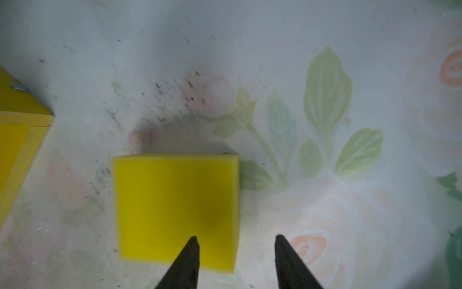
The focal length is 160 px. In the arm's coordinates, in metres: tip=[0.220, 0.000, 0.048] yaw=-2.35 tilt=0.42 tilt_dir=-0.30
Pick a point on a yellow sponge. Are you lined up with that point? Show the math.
Yellow sponge: at (191, 201)
Where the gripper would land: (242, 213)
Error right in the image ≈ -0.027 m
Error up in the image ≈ 0.021 m
Image right, in the arm's axes = (cos(yaw), sin(yaw)) = (cos(-2.35), sin(-2.35)) = (-0.703, -0.711)
Image up, in the arm's axes = (-sin(yaw), cos(yaw)) = (0.711, -0.703)
Move = error right × image right + error up × image up = -0.027 × (-0.703, -0.711) + 0.021 × (0.711, -0.703) = (0.034, 0.004) m
New position = tip + move = (0.220, 0.000) + (0.034, 0.004) = (0.254, 0.004) m
Distance to move = √(0.034² + 0.004²) = 0.034 m
Lined up (within 0.02 m)? 0.034 ≥ 0.02, so no
